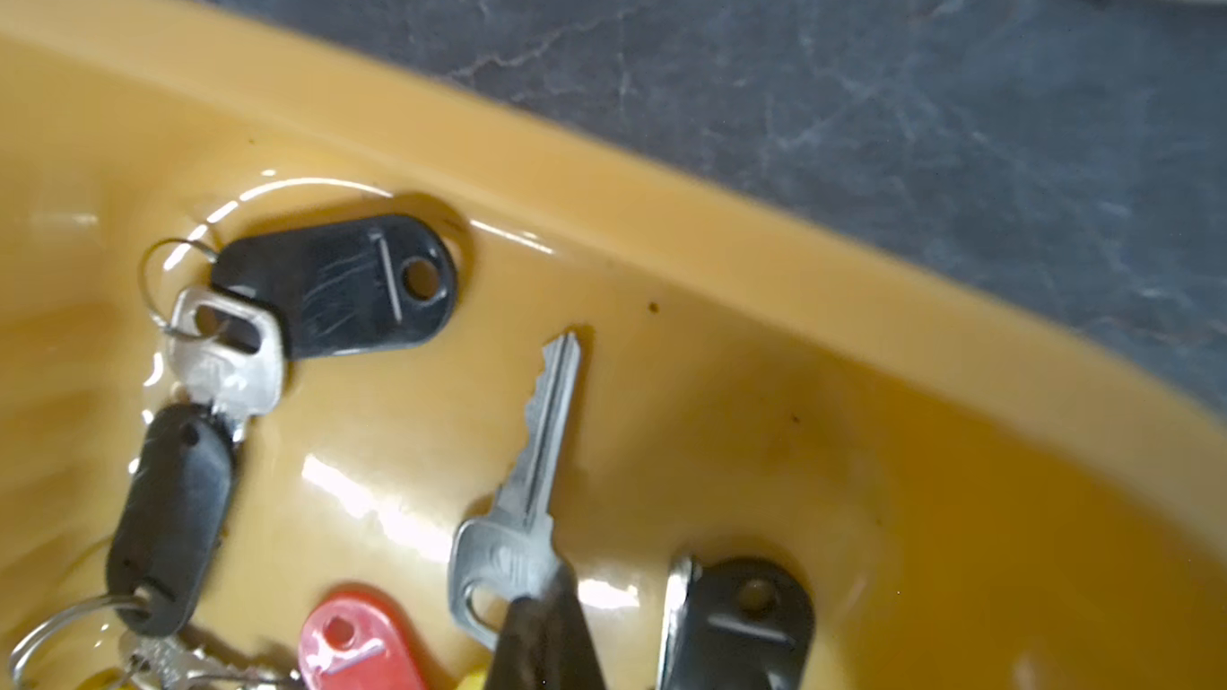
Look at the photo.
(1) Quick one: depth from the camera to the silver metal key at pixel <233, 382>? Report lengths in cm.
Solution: approximately 11.2cm
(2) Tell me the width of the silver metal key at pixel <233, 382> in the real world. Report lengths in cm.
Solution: approximately 2.6cm
